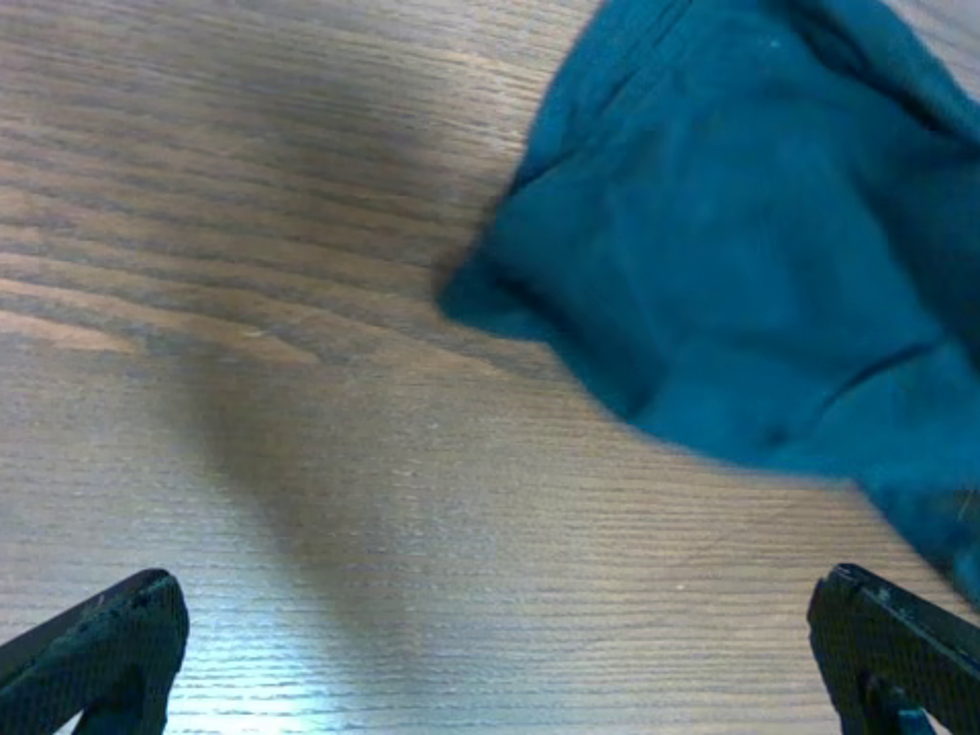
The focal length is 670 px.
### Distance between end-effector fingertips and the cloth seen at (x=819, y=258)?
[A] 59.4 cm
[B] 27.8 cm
[B] 27.8 cm

